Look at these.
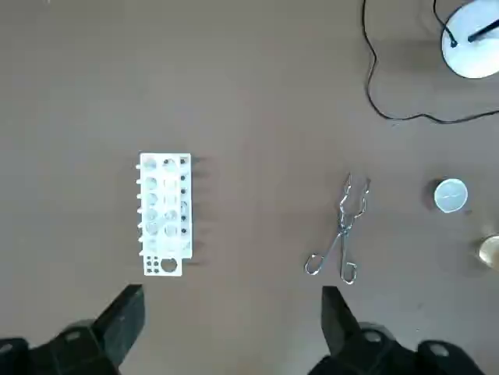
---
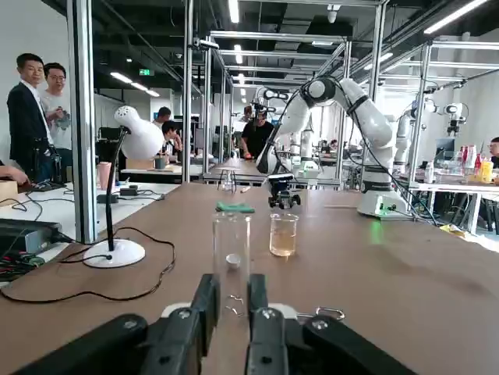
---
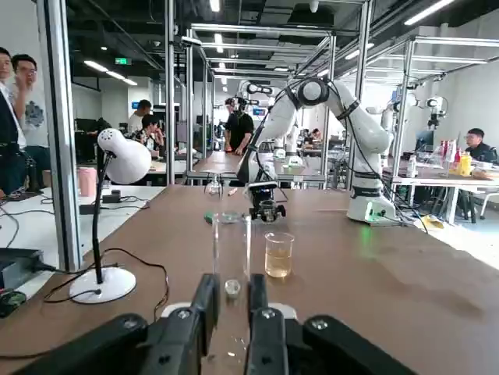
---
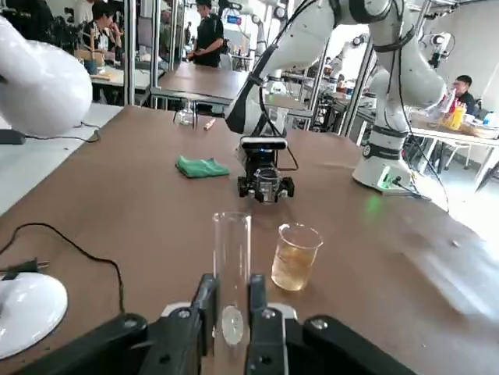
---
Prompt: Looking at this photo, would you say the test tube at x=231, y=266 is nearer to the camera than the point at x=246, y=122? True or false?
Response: true

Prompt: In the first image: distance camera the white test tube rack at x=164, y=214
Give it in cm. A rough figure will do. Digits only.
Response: 54

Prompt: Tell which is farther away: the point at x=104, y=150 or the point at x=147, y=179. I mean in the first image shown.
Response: point at x=104, y=150

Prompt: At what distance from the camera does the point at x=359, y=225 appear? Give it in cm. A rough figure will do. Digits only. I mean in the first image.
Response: 63

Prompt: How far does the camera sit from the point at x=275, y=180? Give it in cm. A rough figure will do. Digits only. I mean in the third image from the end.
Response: 128

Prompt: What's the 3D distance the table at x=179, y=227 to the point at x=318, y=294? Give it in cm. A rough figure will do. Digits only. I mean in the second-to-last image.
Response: 63

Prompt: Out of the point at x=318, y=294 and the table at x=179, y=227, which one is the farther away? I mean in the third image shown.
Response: table at x=179, y=227

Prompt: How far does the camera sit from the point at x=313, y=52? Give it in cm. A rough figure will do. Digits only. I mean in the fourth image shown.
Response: 79

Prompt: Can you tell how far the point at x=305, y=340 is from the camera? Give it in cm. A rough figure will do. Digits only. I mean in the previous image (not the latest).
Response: 10

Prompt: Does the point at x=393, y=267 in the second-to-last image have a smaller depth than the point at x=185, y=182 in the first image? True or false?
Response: false

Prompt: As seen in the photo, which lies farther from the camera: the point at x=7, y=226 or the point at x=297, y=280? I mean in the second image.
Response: point at x=7, y=226

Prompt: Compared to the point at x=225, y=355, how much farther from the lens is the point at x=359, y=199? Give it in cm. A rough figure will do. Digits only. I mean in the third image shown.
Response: 115

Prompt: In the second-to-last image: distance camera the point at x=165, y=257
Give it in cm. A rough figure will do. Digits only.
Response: 87

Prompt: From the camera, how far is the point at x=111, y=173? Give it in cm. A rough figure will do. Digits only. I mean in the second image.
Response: 69

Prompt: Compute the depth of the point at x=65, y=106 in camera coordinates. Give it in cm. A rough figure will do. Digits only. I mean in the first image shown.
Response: 61

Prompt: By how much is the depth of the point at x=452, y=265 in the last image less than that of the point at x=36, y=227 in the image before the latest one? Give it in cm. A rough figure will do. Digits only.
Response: 41

